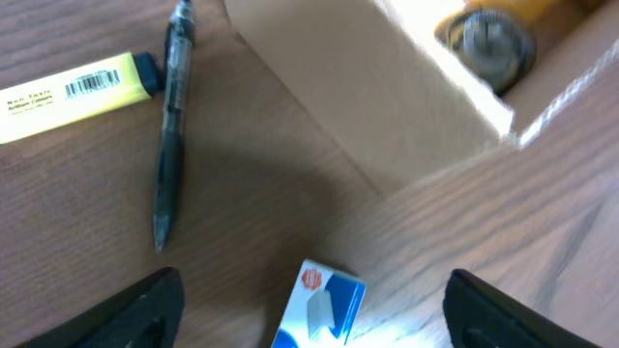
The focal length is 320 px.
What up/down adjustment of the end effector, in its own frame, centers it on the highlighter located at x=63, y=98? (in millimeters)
38mm up.
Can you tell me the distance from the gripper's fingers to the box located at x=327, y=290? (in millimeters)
About 48mm.
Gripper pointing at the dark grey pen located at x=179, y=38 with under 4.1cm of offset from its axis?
Nope
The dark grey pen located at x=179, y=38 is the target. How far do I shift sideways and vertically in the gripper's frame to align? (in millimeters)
73mm to the left / 64mm up.
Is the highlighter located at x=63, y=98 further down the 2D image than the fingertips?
Nope.
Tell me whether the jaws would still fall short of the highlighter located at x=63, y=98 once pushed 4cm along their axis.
Yep
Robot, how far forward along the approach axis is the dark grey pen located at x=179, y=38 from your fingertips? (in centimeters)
Approx. 11.7cm.
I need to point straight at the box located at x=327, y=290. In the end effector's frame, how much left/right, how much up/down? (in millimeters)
8mm to the right / 36mm down.
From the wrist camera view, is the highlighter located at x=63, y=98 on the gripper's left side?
Yep
